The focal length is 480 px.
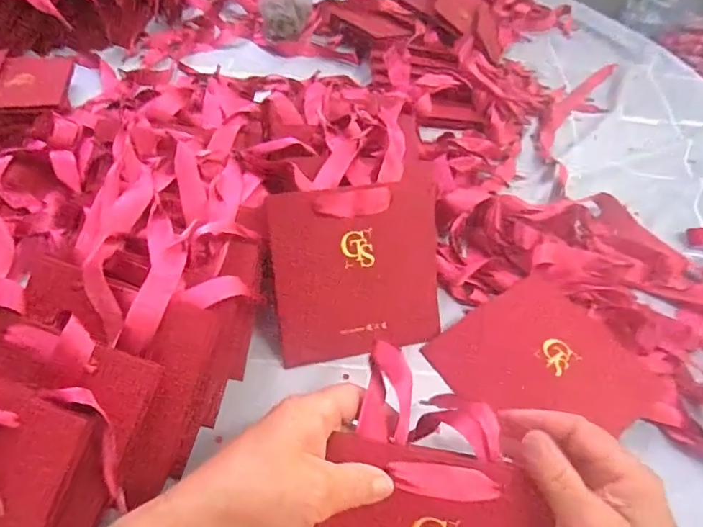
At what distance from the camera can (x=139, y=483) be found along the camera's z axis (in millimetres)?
284

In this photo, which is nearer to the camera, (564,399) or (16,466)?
(16,466)

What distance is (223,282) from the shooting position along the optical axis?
341 millimetres

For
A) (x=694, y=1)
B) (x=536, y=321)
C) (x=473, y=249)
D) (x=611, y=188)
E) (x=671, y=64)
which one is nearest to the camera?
(x=536, y=321)

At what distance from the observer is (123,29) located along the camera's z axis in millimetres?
700

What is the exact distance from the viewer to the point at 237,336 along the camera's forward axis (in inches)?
14.02

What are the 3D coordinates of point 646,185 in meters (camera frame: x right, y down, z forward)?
(0.373, -0.099, 0.638)

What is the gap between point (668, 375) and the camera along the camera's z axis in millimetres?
426

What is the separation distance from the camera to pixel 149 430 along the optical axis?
0.292 meters

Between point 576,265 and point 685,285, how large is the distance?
0.374 ft

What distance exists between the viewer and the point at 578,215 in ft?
1.839

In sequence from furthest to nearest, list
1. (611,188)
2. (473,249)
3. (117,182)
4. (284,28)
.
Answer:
(284,28) → (611,188) → (473,249) → (117,182)

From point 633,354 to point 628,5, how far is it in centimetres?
154.6

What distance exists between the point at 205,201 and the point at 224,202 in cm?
1.5

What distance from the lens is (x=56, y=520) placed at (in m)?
0.260

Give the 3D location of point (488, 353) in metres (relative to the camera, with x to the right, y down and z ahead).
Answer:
(0.115, 0.076, 0.415)

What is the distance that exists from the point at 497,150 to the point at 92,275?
19.14 inches

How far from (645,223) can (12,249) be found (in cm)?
65.1

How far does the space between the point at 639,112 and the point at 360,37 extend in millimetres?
448

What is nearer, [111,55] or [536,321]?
[536,321]

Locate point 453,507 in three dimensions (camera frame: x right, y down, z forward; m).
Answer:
(0.057, 0.139, 0.276)

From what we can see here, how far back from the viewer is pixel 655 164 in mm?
680

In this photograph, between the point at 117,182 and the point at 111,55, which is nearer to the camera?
the point at 117,182
